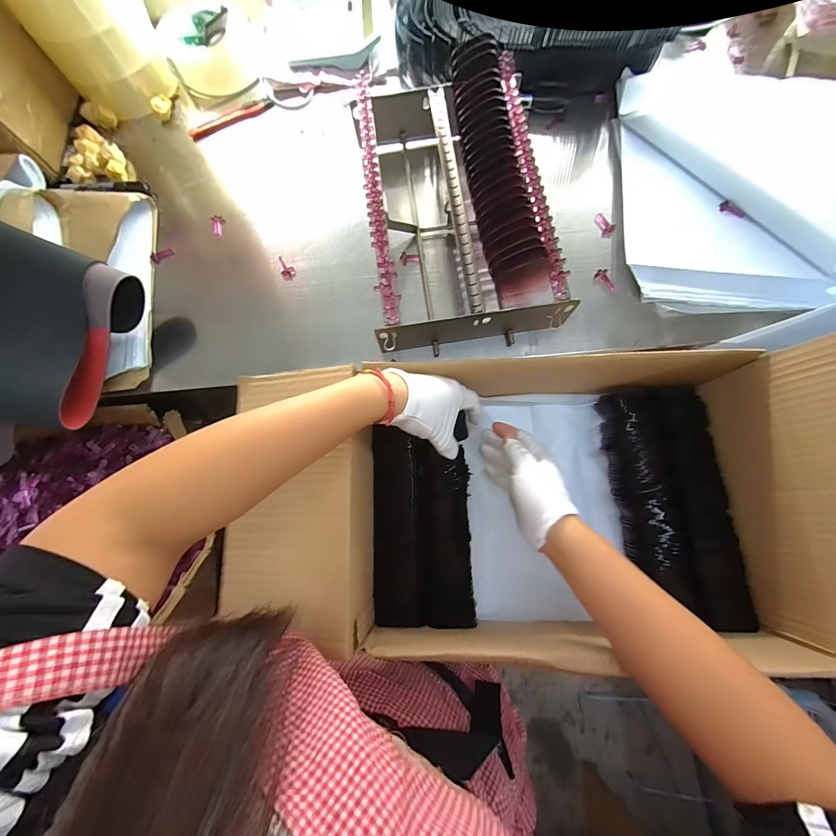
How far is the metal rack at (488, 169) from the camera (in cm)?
40.1
